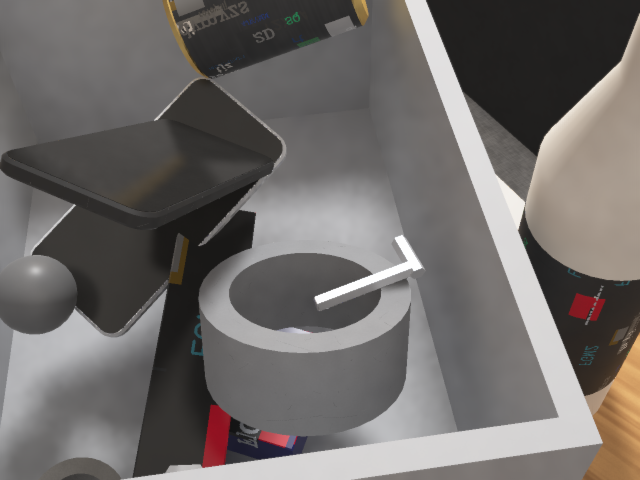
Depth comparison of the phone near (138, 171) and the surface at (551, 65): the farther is the surface at (551, 65).
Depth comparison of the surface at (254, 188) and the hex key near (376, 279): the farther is the surface at (254, 188).
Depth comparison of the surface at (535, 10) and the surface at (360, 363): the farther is the surface at (535, 10).
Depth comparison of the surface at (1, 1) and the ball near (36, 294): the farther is the surface at (1, 1).
